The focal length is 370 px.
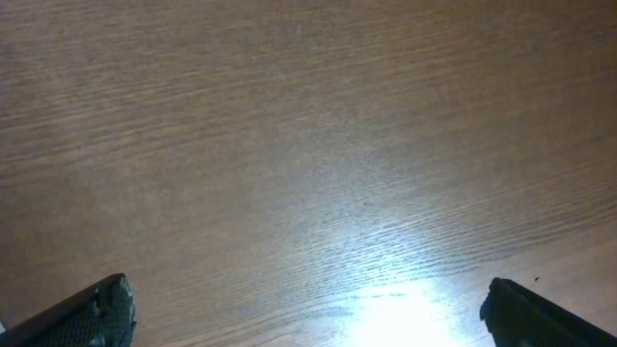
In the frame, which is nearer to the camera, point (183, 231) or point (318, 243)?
point (183, 231)

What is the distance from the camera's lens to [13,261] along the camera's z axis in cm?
23.6

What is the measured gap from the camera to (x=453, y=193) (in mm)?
309

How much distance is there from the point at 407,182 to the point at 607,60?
0.218 metres

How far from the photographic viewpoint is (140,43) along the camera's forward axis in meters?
0.226

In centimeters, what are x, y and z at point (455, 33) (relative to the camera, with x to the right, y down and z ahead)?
(11.3, -10.8, 27.8)

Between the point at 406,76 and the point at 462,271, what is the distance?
18.1cm

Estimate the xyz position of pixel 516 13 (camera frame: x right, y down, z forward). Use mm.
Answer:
(167, -129, 288)

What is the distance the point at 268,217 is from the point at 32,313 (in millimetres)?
168

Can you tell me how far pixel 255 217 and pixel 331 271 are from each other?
7.8cm

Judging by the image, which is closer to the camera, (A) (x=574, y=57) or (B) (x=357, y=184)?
(B) (x=357, y=184)

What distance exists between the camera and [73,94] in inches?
8.78

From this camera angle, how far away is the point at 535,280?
0.356 m

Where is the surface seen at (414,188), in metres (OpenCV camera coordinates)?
(0.086, 0.012, 0.299)

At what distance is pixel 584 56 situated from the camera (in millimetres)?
314

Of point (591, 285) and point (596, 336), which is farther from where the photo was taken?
point (591, 285)

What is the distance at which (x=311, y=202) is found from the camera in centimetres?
27.9

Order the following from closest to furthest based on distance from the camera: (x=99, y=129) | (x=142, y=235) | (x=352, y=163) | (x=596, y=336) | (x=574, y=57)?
(x=596, y=336) < (x=99, y=129) < (x=142, y=235) < (x=352, y=163) < (x=574, y=57)

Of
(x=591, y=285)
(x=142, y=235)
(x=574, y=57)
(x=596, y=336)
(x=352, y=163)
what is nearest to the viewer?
(x=596, y=336)

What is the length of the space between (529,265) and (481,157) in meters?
0.127

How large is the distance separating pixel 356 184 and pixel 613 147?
0.262 metres

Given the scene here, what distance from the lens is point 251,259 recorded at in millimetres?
276

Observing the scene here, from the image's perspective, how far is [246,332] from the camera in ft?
0.948
